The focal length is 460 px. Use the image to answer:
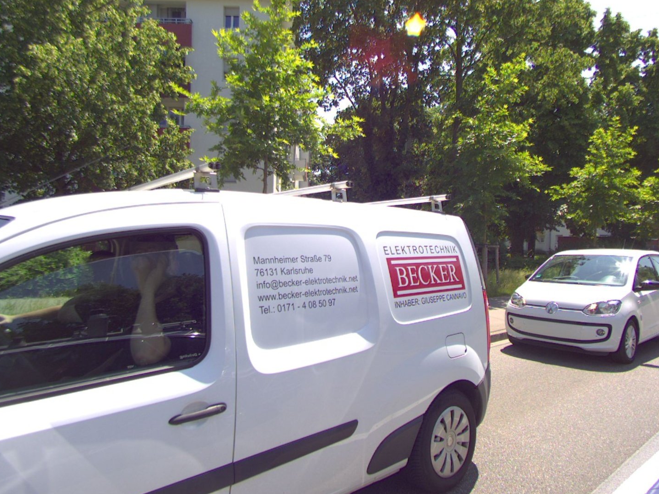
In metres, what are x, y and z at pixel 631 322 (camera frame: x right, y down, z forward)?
(3.93, 0.95, 6.12)

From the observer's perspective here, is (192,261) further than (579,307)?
No

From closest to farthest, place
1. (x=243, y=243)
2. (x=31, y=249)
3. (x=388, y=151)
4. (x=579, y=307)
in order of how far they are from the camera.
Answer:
1. (x=31, y=249)
2. (x=243, y=243)
3. (x=579, y=307)
4. (x=388, y=151)

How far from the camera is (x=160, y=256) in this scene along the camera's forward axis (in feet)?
6.59

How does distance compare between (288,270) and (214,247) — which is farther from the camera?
(288,270)

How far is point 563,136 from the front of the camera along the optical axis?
28406 millimetres

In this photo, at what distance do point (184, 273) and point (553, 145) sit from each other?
25.6 m

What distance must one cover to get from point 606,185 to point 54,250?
67.3ft

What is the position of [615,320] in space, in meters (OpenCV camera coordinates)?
(3.61, 0.89, 5.91)

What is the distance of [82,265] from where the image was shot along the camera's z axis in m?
1.59

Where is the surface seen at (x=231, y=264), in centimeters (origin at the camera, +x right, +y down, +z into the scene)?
(-40, 7, 185)

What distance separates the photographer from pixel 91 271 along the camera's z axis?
1.60 metres

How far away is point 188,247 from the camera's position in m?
2.07

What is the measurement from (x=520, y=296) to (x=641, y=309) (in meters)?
1.53

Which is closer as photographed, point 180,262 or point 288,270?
point 180,262

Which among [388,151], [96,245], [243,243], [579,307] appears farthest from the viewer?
[388,151]

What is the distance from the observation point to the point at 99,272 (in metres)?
1.59

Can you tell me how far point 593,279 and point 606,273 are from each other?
74 cm

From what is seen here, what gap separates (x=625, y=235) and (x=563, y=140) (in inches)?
516

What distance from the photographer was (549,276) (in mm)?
7039

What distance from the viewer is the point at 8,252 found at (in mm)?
1476

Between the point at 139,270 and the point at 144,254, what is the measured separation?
308 millimetres

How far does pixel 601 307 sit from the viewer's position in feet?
20.1
